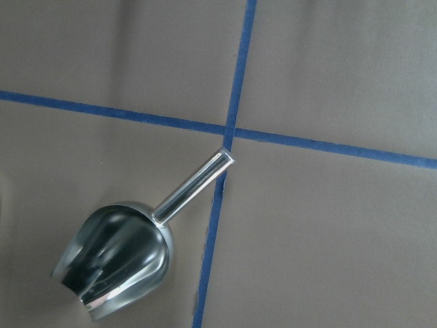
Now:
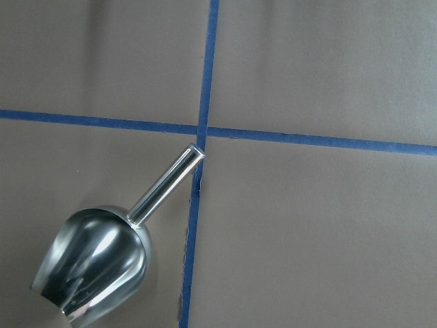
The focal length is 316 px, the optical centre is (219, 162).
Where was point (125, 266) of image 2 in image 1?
[147, 261]
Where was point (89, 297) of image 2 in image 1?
[108, 288]
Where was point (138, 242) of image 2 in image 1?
[161, 240]
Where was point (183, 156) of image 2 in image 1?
[213, 160]
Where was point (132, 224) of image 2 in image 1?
[156, 223]
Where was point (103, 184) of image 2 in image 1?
[126, 178]
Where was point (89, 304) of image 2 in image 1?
[108, 295]
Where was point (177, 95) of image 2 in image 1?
[207, 93]
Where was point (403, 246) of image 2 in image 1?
[421, 260]
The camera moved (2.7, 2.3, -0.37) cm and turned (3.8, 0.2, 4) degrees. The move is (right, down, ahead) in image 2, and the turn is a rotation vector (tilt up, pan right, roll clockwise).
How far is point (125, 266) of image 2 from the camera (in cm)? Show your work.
Same point in image 1: (147, 261)
Lens distortion: small
Corrected for the turn = (147, 261) rotated by (-3.8, -0.2, -4) degrees = (152, 290)
Parallax in x = 152 - 125 = 27 px
Pixels from centre = 152 - 219 = -67 px
Depth = (focal length * move right - pixels from centre * move ahead) / parallax = (316 * 2.7 - (-67) * (-0.37)) / 27 = (853.2 - 24.79) / 27 = 828.41 / 27 = 30.7 cm
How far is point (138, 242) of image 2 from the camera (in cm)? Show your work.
Same point in image 1: (161, 240)
Lens distortion: small
Corrected for the turn = (161, 240) rotated by (-3.8, -0.2, -4) degrees = (165, 267)
Parallax in x = 165 - 138 = 27 px
Pixels from centre = 165 - 219 = -54 px
Depth = (focal length * move right - pixels from centre * move ahead) / parallax = (316 * 2.7 - (-54) * (-0.37)) / 27 = (853.2 - 19.98) / 27 = 833.22 / 27 = 30.9 cm
